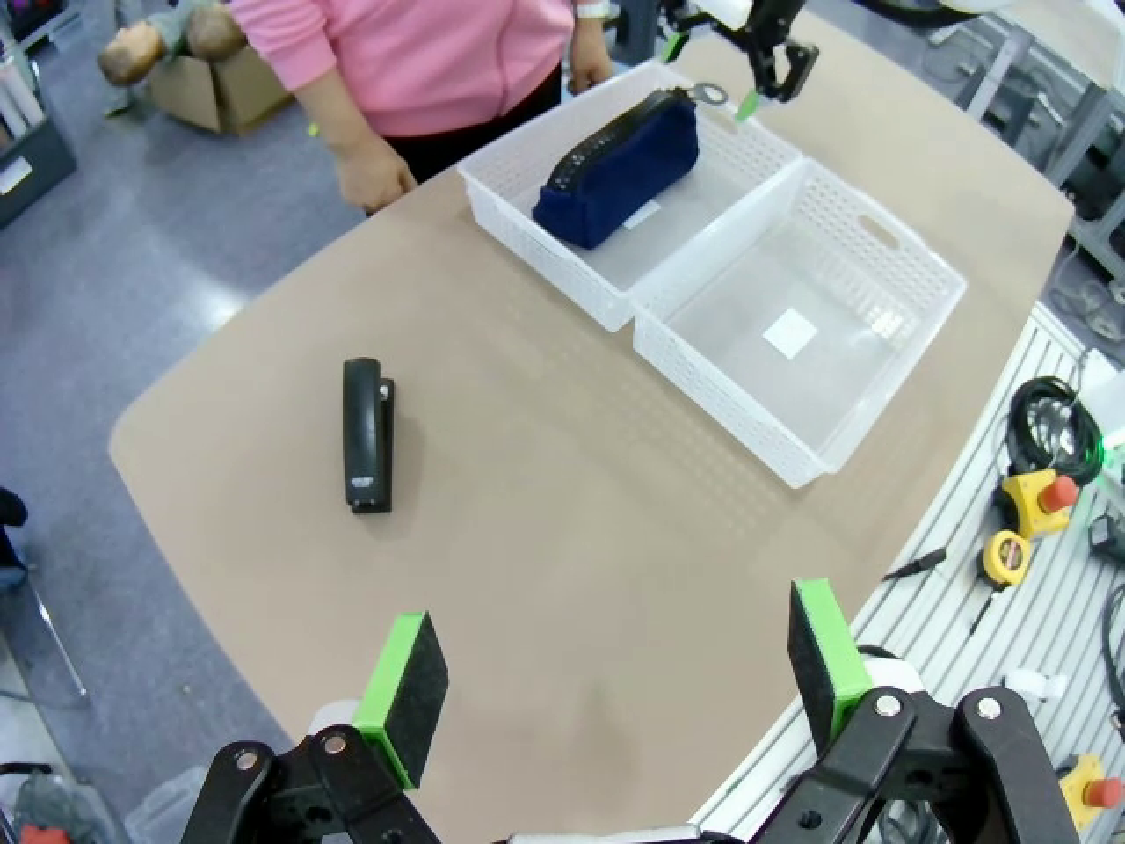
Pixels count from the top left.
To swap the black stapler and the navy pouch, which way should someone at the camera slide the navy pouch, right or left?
left
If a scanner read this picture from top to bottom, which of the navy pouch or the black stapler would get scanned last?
the black stapler
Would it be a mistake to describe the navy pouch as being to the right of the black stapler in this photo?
no
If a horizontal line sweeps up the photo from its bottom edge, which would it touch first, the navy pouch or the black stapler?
the black stapler
